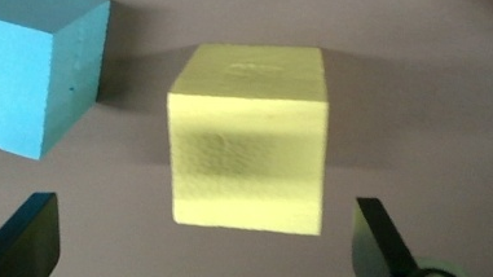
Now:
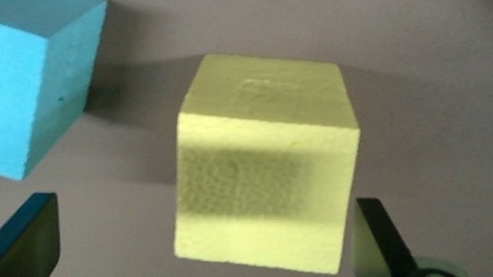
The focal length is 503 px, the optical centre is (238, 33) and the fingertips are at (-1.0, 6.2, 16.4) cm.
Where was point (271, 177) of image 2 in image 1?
[253, 148]
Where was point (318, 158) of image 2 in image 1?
[293, 129]
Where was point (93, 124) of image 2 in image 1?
[105, 113]
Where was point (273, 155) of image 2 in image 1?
[253, 129]
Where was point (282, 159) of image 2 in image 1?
[261, 132]
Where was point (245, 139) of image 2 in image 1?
[227, 114]
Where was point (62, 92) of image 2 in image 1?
[72, 82]
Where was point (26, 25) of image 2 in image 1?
[36, 23]
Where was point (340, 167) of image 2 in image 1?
[313, 136]
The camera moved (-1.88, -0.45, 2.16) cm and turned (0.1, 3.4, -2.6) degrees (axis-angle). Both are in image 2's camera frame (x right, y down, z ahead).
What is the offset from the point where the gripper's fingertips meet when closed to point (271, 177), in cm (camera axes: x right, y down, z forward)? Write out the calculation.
Same point in image 1: (253, 148)
Lens distortion: small
Corrected for the turn = (253, 148) rotated by (-0.1, -3.4, 2.6) degrees = (218, 149)
Shift in x = 218 - 271 = -53 px
Pixels from centre = 218 - 238 = -20 px
Depth = (focal length × move right - pixels from centre × move ahead) / shift = (503 × (-1.88) - (-20) × 2.16) / (-53) = (-945.64 - (-43.2)) / (-53) = -902.44 / (-53) = 17.0 cm
Right of the camera = (x - centre x) × depth / focal length = (271 - 238) × 17.0 / 503 = 1.1 cm
Down from the camera = (y - centre y) × depth / focal length = (177 - 33) × 17.0 / 503 = 4.9 cm
From the fingertips = (right, down, depth) - fingertips = (1.1, 4.9, 17.0) - (-1.0, 6.2, 16.4) = (2.1, -1.3, 0.6) cm
Between the fingers? maybe
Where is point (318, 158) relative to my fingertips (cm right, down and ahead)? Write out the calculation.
Same point in image 1: (293, 129)
Lens distortion: small
Corrected for the turn = (293, 129) rotated by (-0.1, -3.4, 2.6) degrees = (259, 131)
Shift in x = 259 - 318 = -59 px
Pixels from centre = 259 - 238 = 21 px
Depth = (focal length × move right - pixels from centre × move ahead) / shift = (503 × (-1.88) - 21 × 2.16) / (-59) = (-945.64 - 45.36) / (-59) = -991 / (-59) = 16.8 cm
Right of the camera = (x - centre x) × depth / focal length = (318 - 238) × 16.8 / 503 = 2.7 cm
Down from the camera = (y - centre y) × depth / focal length = (158 - 33) × 16.8 / 503 = 4.2 cm
From the fingertips = (right, down, depth) - fingertips = (2.7, 4.2, 16.8) - (-1.0, 6.2, 16.4) = (3.7, -2.0, 0.4) cm
Between the fingers? no
